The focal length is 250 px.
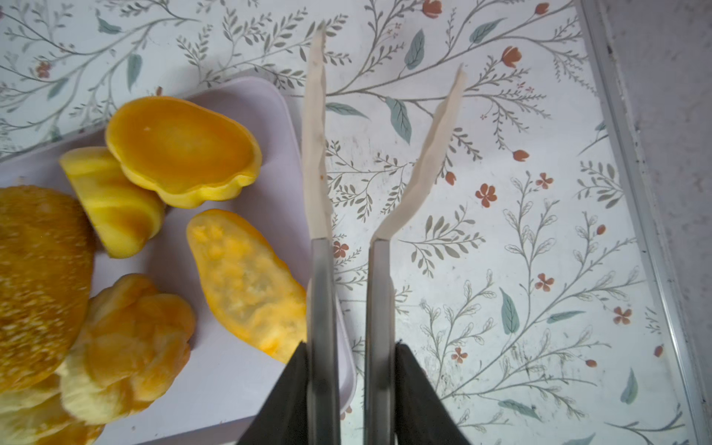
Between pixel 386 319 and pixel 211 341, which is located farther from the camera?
pixel 211 341

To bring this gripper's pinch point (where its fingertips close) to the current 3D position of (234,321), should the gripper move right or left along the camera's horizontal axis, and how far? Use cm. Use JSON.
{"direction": "left", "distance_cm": 8.3}

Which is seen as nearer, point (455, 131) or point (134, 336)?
point (134, 336)

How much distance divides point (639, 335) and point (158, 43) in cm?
46.2

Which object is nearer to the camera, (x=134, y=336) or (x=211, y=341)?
(x=134, y=336)

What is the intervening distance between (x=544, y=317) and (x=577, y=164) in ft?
0.383

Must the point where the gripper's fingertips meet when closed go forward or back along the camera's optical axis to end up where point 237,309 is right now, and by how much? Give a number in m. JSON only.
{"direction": "forward", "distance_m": 0.081}

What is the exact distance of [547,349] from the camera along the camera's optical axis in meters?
0.199

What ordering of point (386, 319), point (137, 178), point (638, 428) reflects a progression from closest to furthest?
point (386, 319)
point (137, 178)
point (638, 428)

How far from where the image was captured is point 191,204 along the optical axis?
0.575 ft

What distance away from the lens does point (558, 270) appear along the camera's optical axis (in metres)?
0.198

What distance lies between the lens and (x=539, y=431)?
0.655 ft

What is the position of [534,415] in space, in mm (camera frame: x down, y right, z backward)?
(149, 145, -200)

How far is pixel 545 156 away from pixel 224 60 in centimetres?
28.1

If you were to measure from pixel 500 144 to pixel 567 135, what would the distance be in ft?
0.171

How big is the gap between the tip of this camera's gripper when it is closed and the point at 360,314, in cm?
11.9

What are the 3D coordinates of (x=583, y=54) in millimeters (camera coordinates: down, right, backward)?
(-120, 182, -196)

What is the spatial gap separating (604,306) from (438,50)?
0.232 metres

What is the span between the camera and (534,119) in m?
0.199

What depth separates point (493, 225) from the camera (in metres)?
0.202

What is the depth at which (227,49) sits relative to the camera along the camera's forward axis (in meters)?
0.219

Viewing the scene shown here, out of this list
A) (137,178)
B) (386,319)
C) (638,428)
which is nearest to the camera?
(386,319)

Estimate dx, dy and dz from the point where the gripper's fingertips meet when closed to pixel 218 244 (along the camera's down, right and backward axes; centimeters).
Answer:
(-3.3, -9.2, -7.7)

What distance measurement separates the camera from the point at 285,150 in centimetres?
21.2

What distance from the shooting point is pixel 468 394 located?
0.204 meters

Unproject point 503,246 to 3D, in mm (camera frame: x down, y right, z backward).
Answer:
(23, 121, -201)

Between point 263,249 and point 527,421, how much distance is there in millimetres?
244
